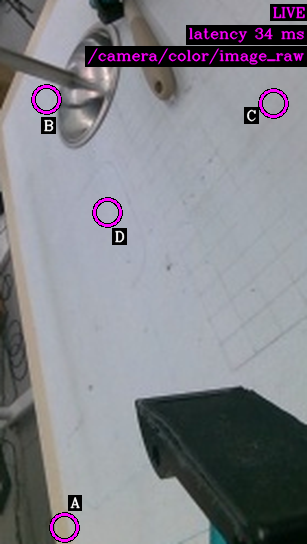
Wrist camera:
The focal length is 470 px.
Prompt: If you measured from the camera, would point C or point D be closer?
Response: point C

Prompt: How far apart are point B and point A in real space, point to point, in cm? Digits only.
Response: 51.0

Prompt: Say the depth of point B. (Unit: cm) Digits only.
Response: 62.9

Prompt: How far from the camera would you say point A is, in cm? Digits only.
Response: 47.2

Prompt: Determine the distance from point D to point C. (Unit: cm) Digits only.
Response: 20.9

